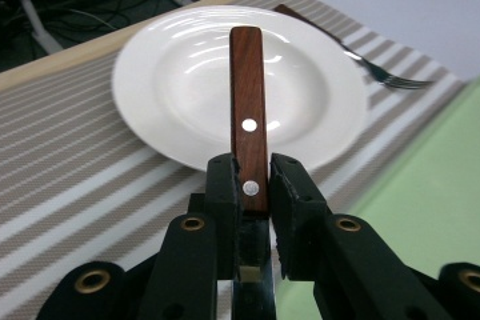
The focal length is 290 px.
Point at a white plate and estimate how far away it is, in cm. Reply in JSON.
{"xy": [184, 86], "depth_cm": 26.8}
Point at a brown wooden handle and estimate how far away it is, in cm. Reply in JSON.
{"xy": [248, 100], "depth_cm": 11.0}
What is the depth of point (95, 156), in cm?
22.8
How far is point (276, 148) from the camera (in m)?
0.219
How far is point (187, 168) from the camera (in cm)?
22.9
